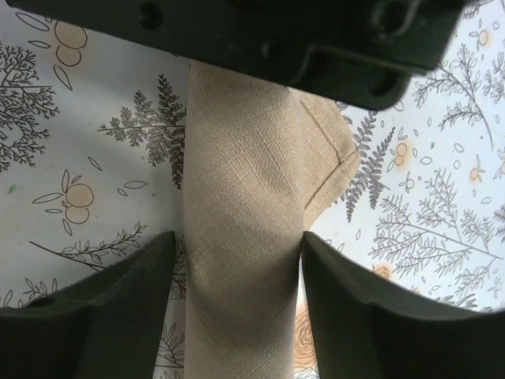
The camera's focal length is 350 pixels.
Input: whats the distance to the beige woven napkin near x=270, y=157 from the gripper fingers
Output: 1.6 inches.
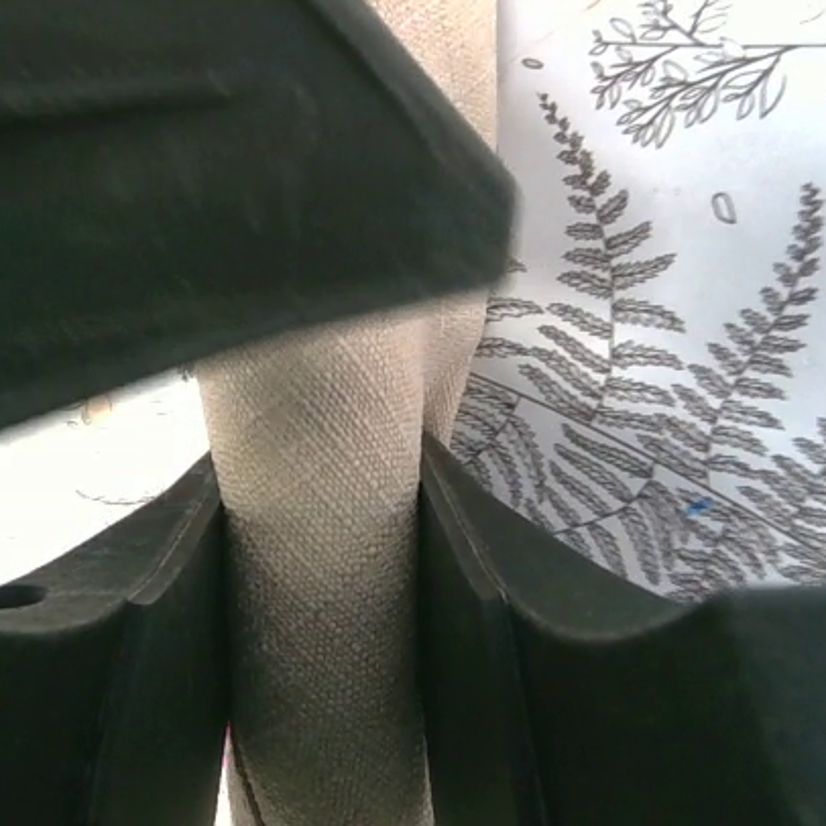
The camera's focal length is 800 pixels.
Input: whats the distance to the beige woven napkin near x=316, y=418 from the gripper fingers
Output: 1.9 inches.
